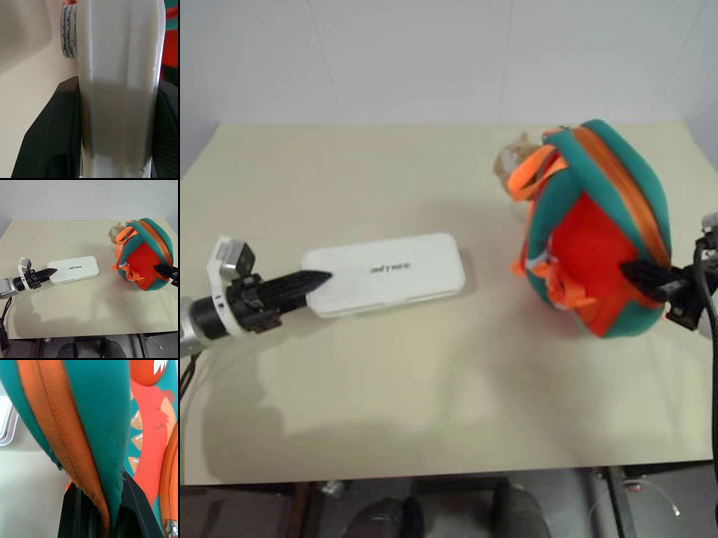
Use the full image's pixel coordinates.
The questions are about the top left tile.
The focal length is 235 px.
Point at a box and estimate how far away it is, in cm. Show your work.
Position in the image: (119, 72)
Endpoints: (80, 90), (156, 93)
Size in pixels = sqrt((156 - 80)^2 + (93 - 90)^2) = 76 px
True size: about 2.4 cm
Depth = focal length * true size / size in pixels = 235 * 2.4 / 76 = 7.4 cm
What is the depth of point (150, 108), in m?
0.076
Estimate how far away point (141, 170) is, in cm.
8.6
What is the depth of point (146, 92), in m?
0.074
